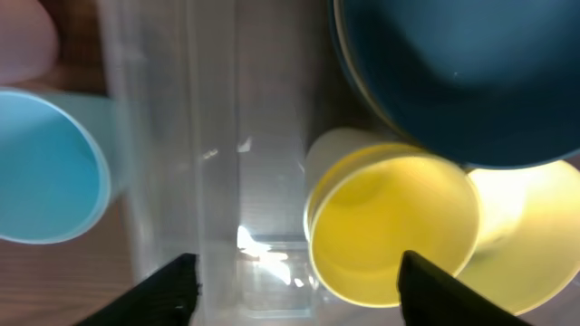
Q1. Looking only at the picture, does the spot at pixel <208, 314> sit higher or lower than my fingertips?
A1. lower

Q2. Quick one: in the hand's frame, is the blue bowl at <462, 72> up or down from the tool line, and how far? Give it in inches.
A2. up: 1.6 in

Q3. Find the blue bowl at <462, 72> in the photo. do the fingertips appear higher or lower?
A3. lower

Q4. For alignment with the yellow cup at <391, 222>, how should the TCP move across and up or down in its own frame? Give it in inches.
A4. right: 2.5 in, down: 1.8 in

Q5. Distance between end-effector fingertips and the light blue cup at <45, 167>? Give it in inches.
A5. 7.0 in

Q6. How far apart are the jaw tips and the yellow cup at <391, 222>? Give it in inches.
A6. 4.5 in

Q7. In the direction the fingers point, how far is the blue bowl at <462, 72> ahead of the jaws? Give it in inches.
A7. 5.1 in

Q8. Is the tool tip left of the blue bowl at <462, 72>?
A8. yes

